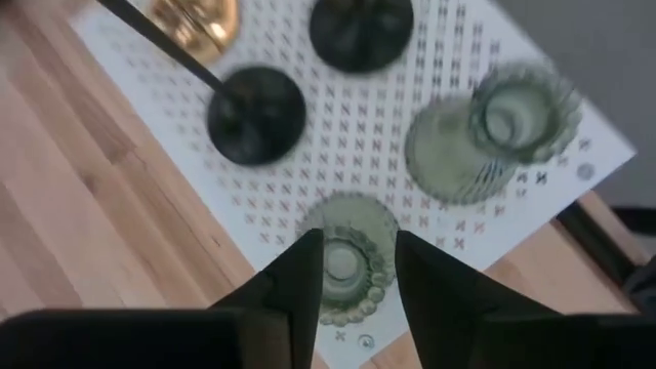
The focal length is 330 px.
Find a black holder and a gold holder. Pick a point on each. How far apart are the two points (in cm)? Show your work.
Black holder: pixel (361, 29), depth ~ 20.8 cm
Gold holder: pixel (199, 22), depth ~ 22.1 cm
Offset across the image ~ 10.7 cm
Depth offset = 22.1 - 20.8 = 1.3 cm
Total distance = sqrt(offset across the image**2 + depth offset**2) = sqrt(10.7**2 + 1.3**2) = 10.8 cm
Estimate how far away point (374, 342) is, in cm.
20.2
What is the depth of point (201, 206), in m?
0.39
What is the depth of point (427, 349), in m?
0.08
